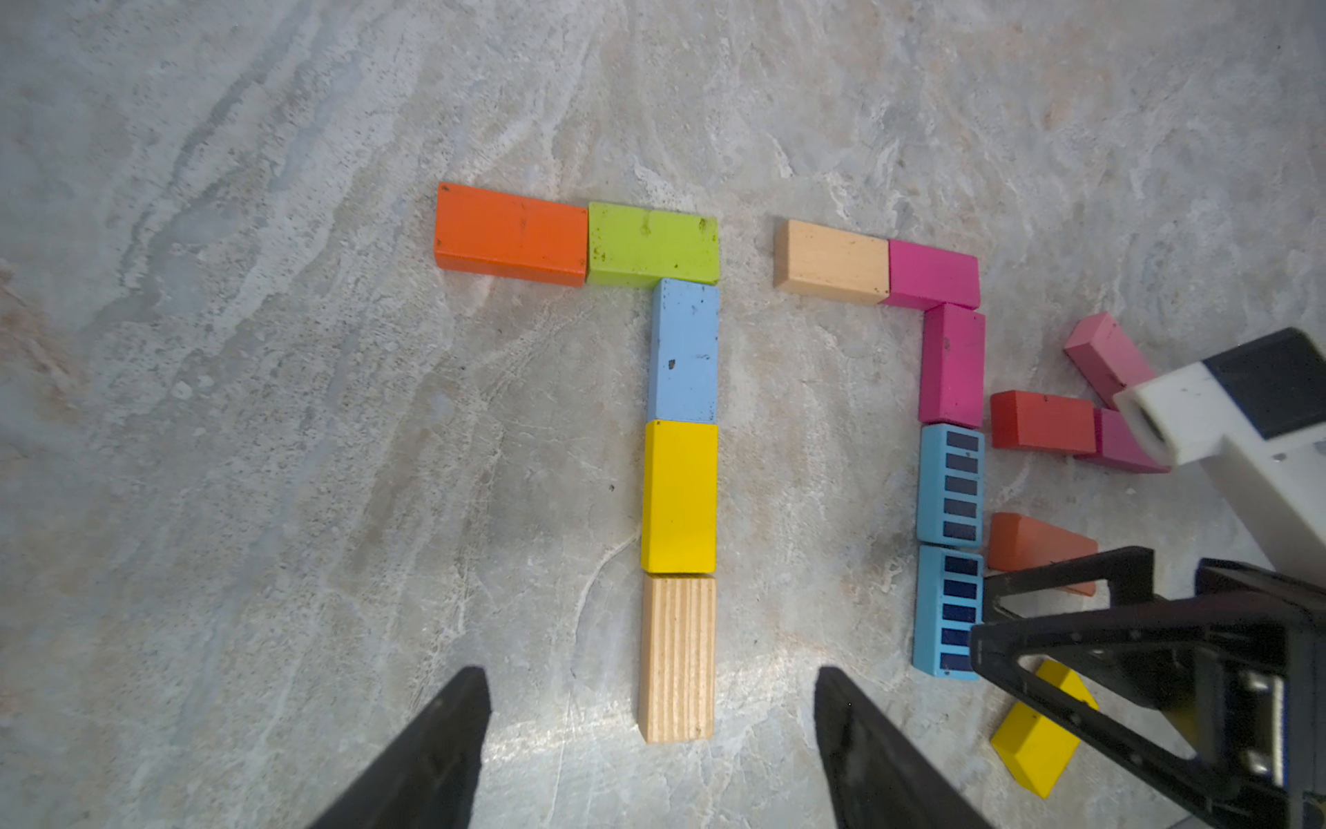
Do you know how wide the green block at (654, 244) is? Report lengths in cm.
roughly 3.2 cm
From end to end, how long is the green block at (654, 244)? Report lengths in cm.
roughly 6.0 cm
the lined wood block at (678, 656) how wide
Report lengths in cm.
roughly 3.1 cm
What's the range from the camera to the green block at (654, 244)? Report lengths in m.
roughly 0.208 m
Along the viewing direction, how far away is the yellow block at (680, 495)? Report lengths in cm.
roughly 19.8 cm
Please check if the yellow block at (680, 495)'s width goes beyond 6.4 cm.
nope
